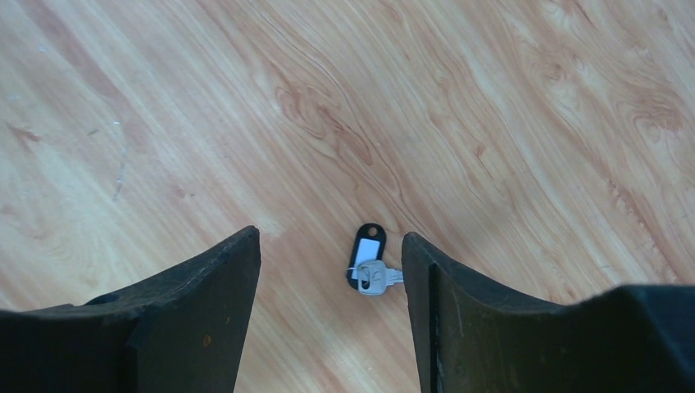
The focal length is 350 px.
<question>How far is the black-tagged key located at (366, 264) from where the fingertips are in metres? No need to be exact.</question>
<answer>The gap between the jaw tips and the black-tagged key located at (366, 264) is about 0.10 metres.</answer>
